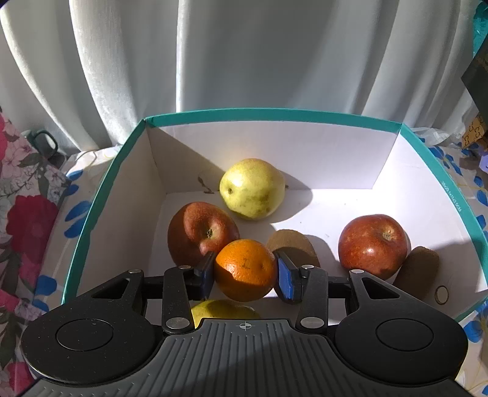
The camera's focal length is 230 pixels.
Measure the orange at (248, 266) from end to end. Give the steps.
Real size: about 3.6 cm
Edge pixels: (223, 292), (267, 248)
Apparent size = sqrt((267 - 223)^2 + (292 - 248)^2) = 62 px
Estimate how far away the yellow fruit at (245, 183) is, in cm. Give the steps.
Real size: about 6.2 cm
Edge pixels: (227, 170), (277, 207)
Apparent size = sqrt((277 - 227)^2 + (207 - 170)^2) = 62 px
Depth = focal length * real size / apparent size = 230 * 6.2 / 62 = 23.0 cm
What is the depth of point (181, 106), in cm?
30.4
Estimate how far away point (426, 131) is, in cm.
39.5
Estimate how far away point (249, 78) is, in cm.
30.5
